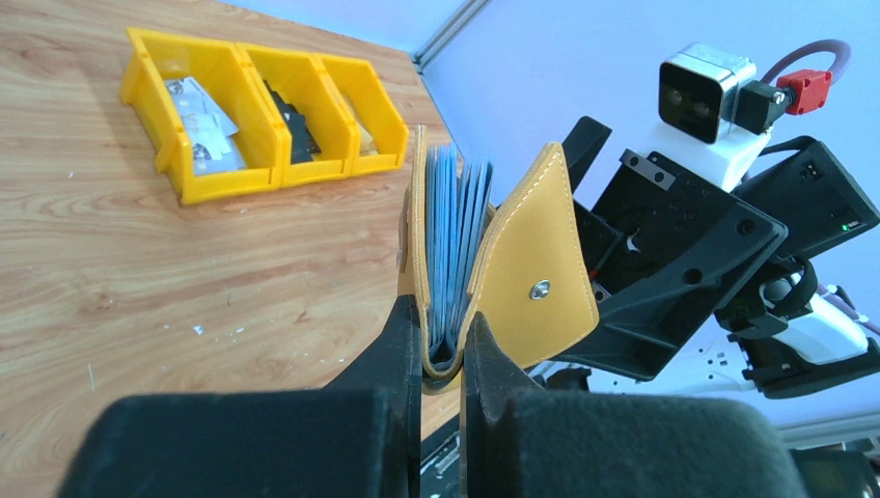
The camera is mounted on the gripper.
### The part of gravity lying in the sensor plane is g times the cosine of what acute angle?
~37°

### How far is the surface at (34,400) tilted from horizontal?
~0°

